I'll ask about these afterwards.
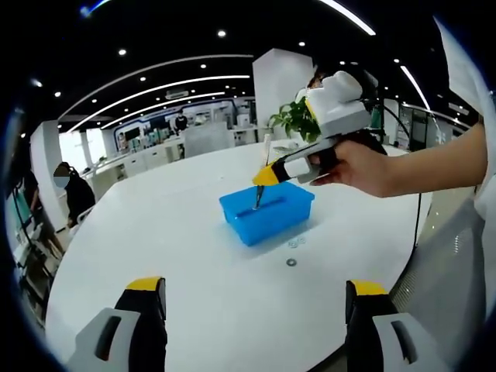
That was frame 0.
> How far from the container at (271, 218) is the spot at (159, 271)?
Close to 229 mm.
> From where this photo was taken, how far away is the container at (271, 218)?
The depth is 280 mm.
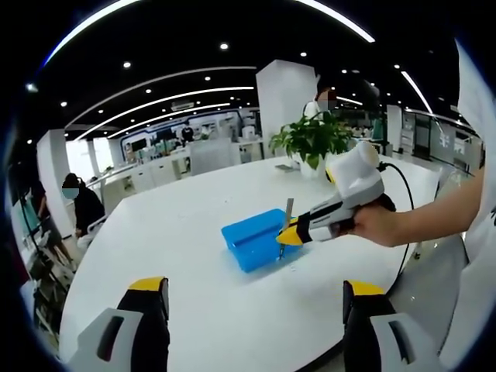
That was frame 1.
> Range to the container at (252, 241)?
Depth: 409 mm.
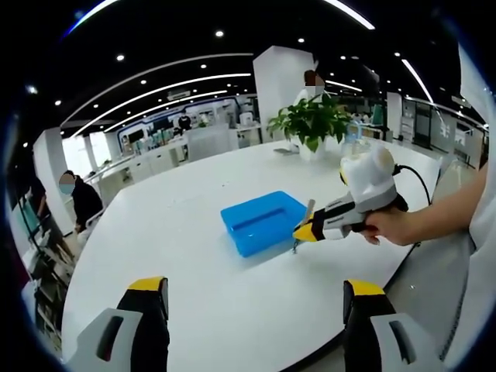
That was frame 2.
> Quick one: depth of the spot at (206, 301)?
234 mm or so.
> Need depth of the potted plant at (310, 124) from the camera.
577 mm or so.
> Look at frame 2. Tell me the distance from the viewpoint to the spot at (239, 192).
Its depth is about 564 mm.
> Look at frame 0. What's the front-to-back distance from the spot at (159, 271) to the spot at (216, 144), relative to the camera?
That's about 1423 mm.
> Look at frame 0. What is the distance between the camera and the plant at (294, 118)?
Around 656 mm.
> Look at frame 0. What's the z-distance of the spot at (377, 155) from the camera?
I'd estimate 146 mm.
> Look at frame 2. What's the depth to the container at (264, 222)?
It's about 401 mm away.
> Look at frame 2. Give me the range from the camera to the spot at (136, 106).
Somewhere near 3585 mm.
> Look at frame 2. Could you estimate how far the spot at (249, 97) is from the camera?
Around 4532 mm.
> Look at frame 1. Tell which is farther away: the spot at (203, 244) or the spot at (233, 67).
It would be the spot at (233, 67).
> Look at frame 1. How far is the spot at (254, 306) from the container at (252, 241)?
That's roughly 182 mm.
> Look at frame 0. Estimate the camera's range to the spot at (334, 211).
Depth: 356 mm.
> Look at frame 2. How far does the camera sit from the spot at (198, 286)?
That's 263 mm.
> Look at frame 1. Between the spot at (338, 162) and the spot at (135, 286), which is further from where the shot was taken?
The spot at (338, 162) lies farther out.
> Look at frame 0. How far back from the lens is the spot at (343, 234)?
Estimated at 287 mm.
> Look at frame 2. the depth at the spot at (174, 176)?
Approximately 847 mm.
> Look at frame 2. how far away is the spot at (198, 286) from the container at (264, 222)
Estimated: 216 mm.
